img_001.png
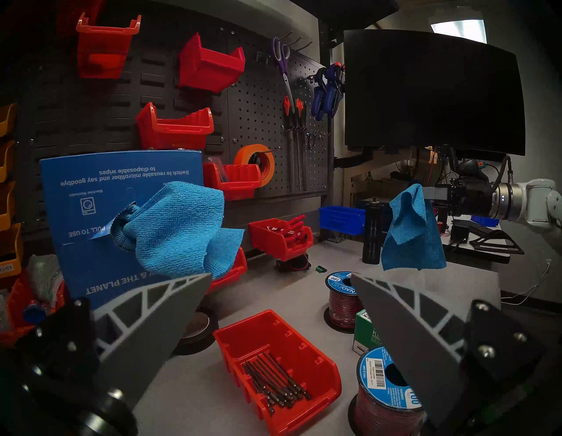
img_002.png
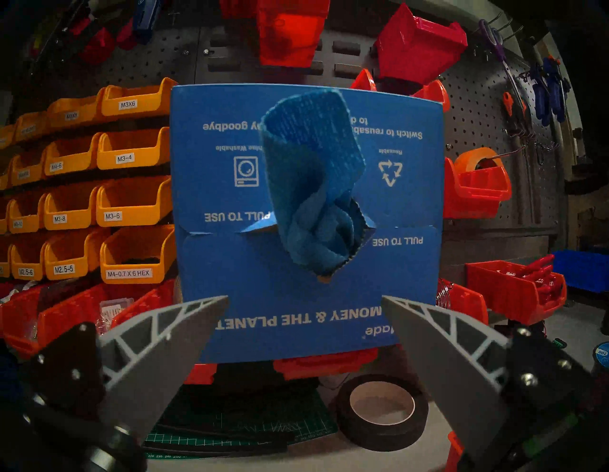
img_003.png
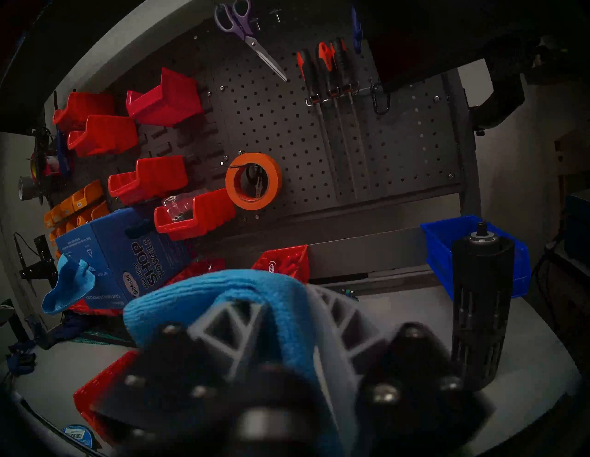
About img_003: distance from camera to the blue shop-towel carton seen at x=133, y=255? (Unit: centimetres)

About 42.1 cm from the camera.

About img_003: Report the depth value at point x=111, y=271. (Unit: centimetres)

I'd estimate 37.2 cm.

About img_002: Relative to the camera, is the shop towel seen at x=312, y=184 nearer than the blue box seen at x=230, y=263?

Yep

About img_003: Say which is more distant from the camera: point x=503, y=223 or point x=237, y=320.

Point x=503, y=223 is more distant.

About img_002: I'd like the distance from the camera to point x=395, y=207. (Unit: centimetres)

15.3 cm.

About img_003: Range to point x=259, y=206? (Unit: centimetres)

Somewhere near 46.2 cm.

